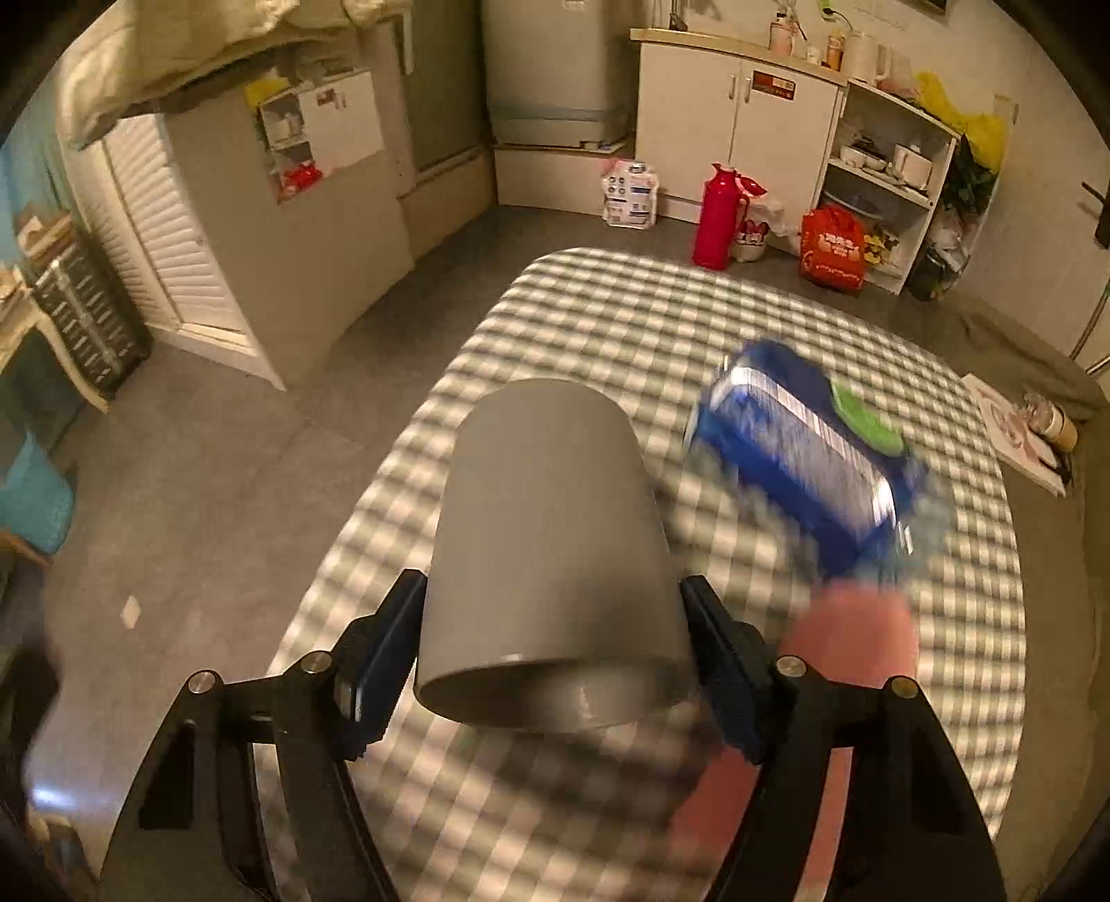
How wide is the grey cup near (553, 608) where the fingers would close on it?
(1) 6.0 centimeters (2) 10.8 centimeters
1

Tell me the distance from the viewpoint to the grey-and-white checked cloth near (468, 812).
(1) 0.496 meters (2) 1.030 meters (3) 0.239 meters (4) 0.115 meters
4

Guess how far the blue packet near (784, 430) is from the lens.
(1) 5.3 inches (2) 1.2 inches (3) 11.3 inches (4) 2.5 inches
1

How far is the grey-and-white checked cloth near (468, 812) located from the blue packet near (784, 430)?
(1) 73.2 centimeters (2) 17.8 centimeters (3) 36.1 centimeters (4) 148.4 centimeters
2

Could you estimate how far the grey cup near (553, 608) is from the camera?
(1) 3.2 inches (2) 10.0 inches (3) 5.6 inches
1

